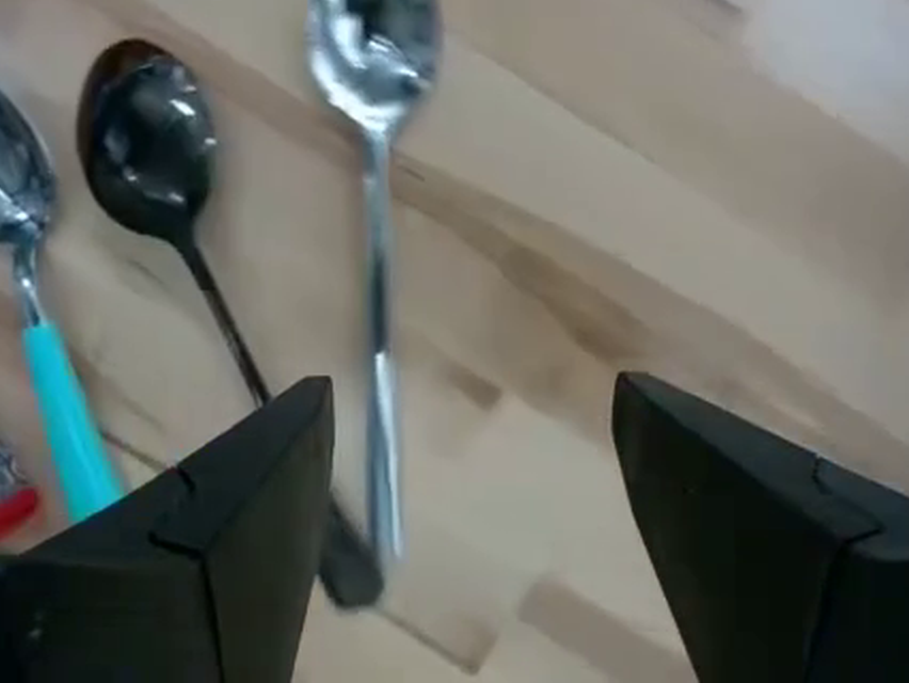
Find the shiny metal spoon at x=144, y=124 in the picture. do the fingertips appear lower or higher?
In the picture, the fingertips appear lower than the shiny metal spoon at x=144, y=124.
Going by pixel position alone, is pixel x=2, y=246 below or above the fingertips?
In the photo, pixel x=2, y=246 is above the fingertips.
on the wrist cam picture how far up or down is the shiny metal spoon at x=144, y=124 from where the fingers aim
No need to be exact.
Up 1 inch.
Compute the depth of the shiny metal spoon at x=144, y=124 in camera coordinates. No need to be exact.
8 inches.
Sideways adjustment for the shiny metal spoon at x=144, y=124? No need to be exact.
Left 4 inches.
